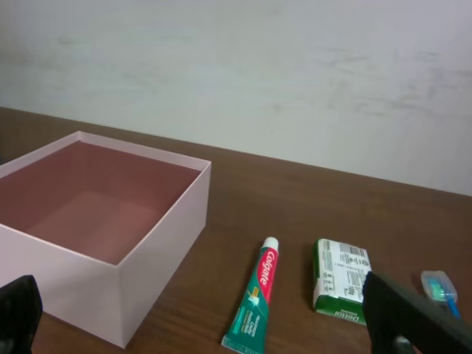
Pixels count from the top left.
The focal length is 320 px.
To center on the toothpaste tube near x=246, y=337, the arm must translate right.
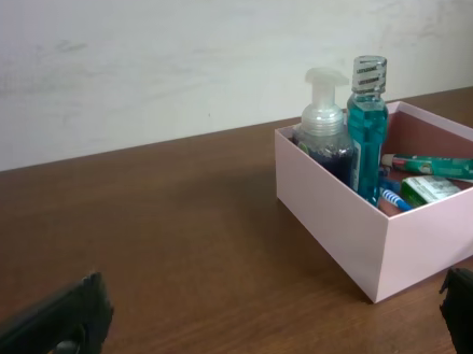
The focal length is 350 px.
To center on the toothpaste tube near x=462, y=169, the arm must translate right.
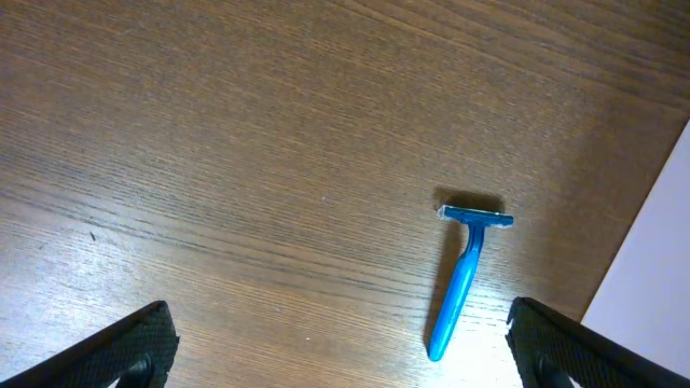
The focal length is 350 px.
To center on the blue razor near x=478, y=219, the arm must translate right.
